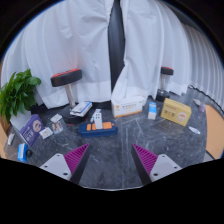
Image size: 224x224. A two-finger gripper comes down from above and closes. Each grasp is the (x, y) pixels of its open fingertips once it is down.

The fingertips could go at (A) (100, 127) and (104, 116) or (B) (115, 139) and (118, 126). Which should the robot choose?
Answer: A

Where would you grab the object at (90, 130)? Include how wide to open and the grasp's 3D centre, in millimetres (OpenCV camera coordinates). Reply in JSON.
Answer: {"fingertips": [[92, 119], [105, 119]], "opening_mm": 57, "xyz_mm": [-56, 34, 369]}

